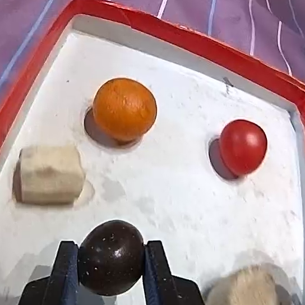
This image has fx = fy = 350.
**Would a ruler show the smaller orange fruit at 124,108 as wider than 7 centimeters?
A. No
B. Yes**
A

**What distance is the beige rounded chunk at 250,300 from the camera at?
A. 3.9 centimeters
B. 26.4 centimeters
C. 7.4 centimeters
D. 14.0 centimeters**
D

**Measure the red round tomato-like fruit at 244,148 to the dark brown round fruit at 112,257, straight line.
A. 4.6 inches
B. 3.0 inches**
A

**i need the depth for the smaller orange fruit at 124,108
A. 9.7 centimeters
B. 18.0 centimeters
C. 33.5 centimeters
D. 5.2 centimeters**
B

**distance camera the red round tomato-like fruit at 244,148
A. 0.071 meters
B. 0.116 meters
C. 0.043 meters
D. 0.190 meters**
D

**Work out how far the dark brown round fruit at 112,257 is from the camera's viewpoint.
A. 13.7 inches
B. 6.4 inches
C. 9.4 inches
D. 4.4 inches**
D

